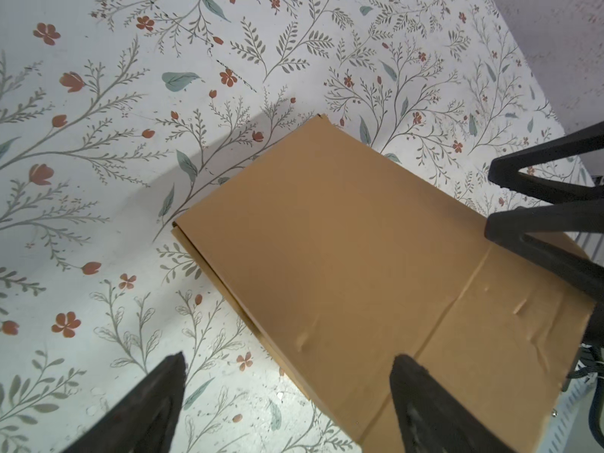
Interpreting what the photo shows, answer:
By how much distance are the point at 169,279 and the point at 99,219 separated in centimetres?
6.8

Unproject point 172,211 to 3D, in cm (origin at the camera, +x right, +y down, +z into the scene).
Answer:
(-11.0, -1.2, 21.0)

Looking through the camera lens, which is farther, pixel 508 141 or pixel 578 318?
pixel 508 141

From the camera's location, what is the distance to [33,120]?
181mm

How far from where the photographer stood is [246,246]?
0.535ft

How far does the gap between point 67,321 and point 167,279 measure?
0.069 meters

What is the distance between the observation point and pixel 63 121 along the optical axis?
0.188 m

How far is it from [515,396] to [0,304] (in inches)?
12.33

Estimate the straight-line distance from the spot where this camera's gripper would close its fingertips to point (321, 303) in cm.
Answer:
5.3

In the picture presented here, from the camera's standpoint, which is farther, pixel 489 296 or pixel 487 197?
pixel 487 197

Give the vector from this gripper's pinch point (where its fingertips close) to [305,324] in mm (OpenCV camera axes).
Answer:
(5, 1, 44)

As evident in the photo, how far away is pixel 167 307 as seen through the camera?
0.201 metres

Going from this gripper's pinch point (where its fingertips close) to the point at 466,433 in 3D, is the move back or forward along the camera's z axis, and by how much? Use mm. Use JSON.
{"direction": "back", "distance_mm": 35}

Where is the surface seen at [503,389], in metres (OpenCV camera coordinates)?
(0.099, 0.075, 0.130)

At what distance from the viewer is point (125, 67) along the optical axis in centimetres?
20.9

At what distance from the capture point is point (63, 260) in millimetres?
180

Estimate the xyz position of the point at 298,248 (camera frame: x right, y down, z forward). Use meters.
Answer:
(-0.003, 0.014, 0.164)

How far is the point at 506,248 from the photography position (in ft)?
0.498

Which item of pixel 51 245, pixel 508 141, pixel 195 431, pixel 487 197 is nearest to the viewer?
pixel 51 245

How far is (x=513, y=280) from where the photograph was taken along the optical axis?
0.157 meters

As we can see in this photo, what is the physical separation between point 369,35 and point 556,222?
0.951ft

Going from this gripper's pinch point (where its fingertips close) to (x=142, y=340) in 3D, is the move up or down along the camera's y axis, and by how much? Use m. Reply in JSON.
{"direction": "down", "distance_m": 0.033}

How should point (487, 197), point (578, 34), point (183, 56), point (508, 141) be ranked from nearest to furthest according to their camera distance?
point (183, 56), point (487, 197), point (508, 141), point (578, 34)

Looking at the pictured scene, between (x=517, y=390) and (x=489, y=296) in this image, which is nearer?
(x=517, y=390)

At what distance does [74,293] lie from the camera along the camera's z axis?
18.0 centimetres

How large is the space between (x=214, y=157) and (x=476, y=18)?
474mm

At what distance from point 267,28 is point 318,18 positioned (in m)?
0.069
